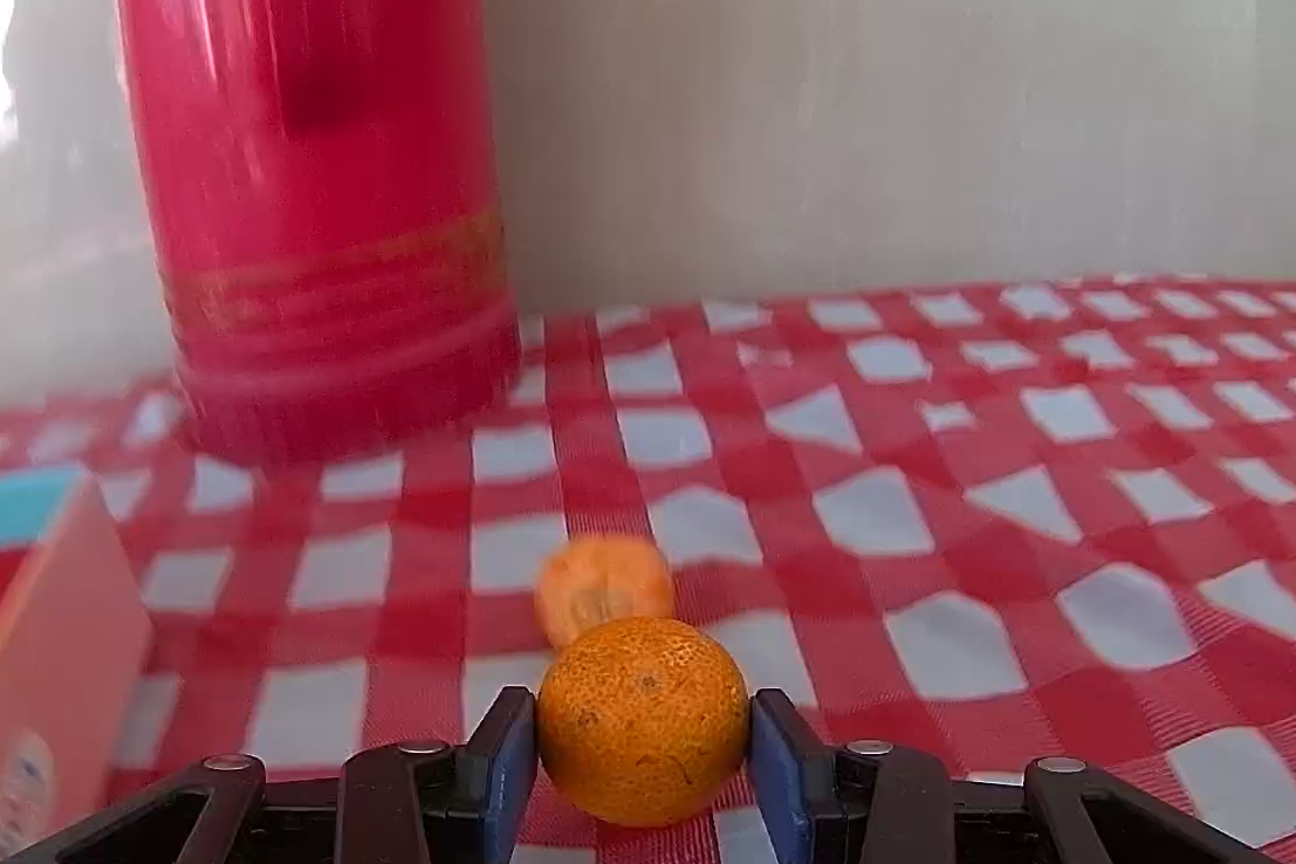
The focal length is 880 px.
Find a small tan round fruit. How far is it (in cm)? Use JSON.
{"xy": [642, 722], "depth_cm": 13.4}
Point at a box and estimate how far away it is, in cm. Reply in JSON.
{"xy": [62, 680], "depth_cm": 16.6}
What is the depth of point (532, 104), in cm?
39.9
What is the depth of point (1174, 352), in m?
0.368
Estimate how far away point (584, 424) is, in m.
0.321
